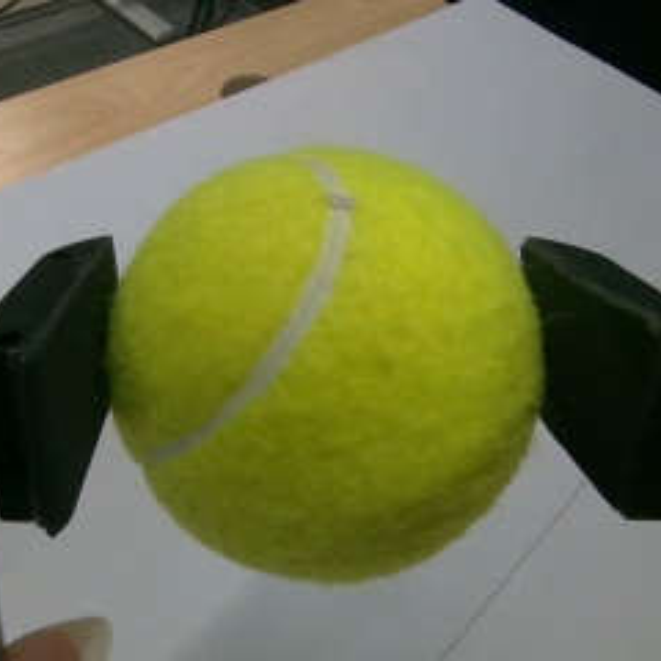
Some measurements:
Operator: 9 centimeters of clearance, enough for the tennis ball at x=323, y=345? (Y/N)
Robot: Y
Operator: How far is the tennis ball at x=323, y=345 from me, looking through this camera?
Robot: Approximately 6.1 centimeters
